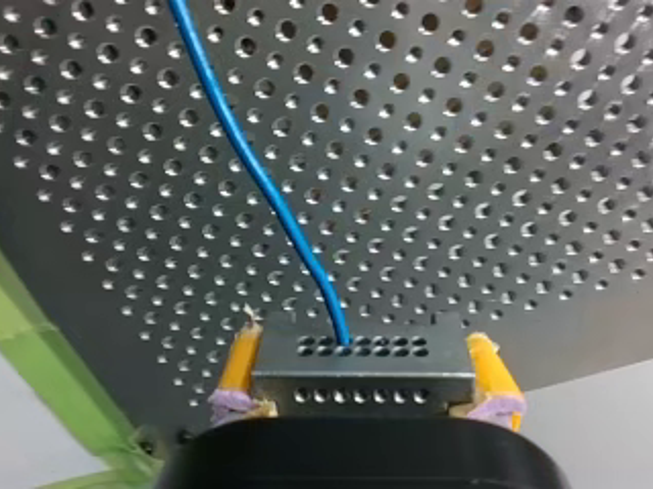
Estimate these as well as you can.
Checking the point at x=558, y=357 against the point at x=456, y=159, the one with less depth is the point at x=456, y=159.
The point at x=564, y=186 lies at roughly 308 mm from the camera.
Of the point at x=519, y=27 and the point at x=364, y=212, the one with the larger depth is the point at x=364, y=212.
